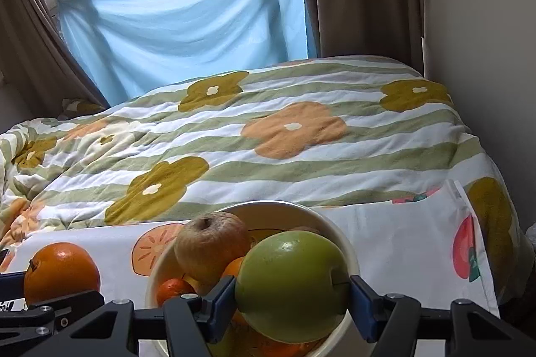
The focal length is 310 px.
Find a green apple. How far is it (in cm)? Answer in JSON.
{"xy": [293, 289], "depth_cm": 11.3}
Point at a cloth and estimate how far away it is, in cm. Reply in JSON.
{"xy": [227, 10], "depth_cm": 126.4}
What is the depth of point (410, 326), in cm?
7.7
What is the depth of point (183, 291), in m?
0.27
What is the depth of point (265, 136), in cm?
82.6
